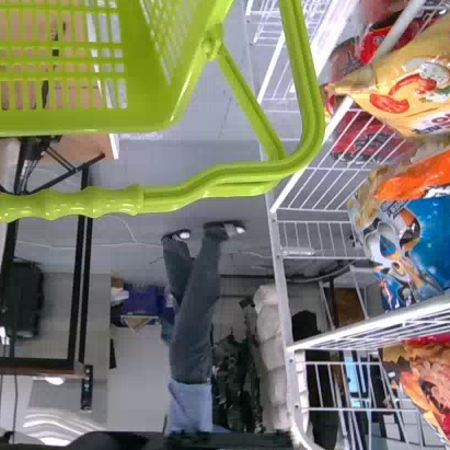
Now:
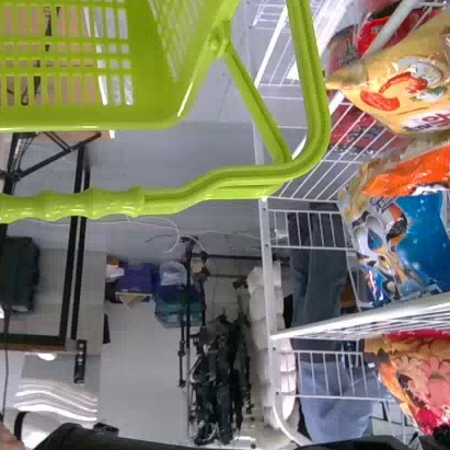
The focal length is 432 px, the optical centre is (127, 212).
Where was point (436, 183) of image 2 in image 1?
[448, 184]
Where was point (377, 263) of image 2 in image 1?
[391, 270]
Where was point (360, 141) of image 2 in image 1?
[367, 150]
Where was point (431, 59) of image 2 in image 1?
[440, 59]
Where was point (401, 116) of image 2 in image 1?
[410, 118]
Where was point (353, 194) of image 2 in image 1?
[363, 202]
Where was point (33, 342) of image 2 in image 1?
[41, 366]
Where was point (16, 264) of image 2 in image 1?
[21, 289]
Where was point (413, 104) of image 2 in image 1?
[422, 105]
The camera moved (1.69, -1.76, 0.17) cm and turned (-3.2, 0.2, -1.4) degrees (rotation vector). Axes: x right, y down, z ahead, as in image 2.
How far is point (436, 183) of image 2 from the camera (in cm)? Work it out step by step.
Same point in image 1: (448, 184)
Lens distortion: too large to triangulate
Estimated depth ≈ 51.9 cm
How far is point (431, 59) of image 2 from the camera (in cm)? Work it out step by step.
Same point in image 1: (440, 59)
Lens distortion: too large to triangulate
Estimated depth ≈ 39.4 cm
